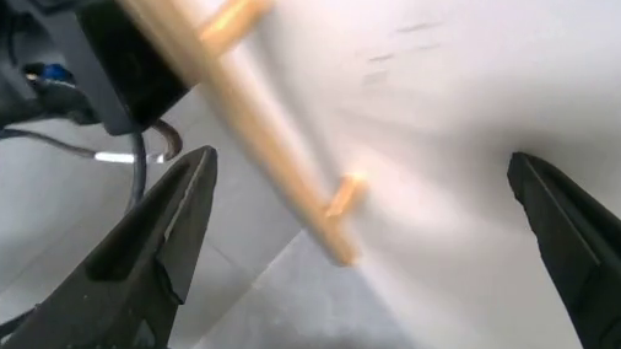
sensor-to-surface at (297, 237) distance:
37.6 inches
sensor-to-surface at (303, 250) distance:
36.7 inches
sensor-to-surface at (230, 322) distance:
35.4 inches
